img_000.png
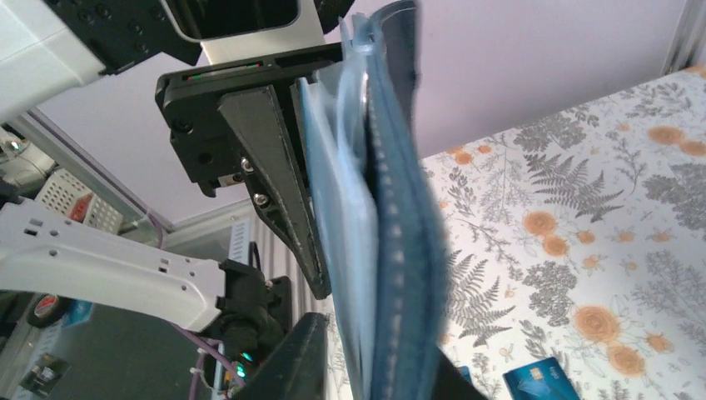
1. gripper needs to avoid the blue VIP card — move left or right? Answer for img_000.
Left
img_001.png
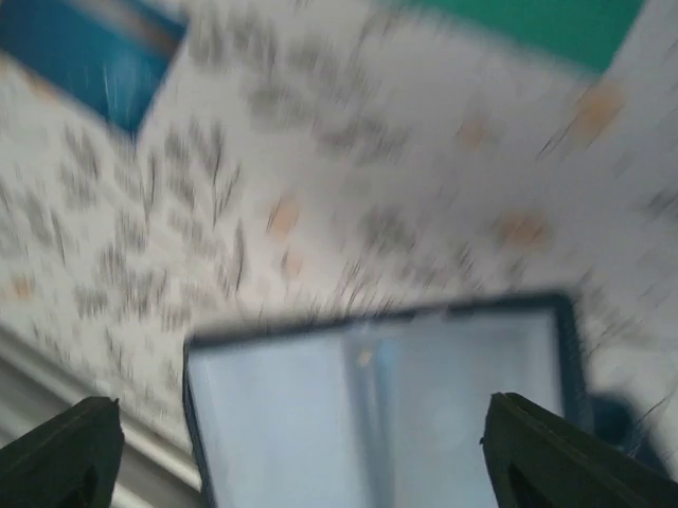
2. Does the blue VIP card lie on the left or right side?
Left
